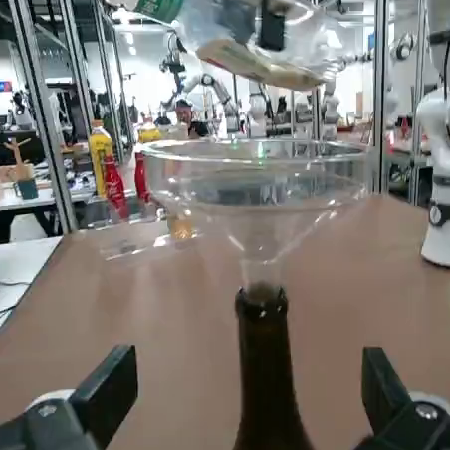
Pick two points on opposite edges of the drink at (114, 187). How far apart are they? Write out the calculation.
Actual size ≈ 19.4 cm
Opposite edges: (108, 156), (120, 217)
Size in the image = √((120 - 108)² + (217 - 156)²) = 62 px
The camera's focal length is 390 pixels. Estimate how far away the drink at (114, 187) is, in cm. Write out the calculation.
Distance = focal length · actual size / size in the image = 390 · 19.4 / 62 = 122.0 cm
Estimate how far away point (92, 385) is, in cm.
11.1
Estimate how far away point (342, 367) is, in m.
0.581
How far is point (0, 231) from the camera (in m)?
2.001
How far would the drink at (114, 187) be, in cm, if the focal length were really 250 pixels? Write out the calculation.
Distance = focal length · actual size / size in the image = 250 · 19.4 / 62 = 78.2 cm
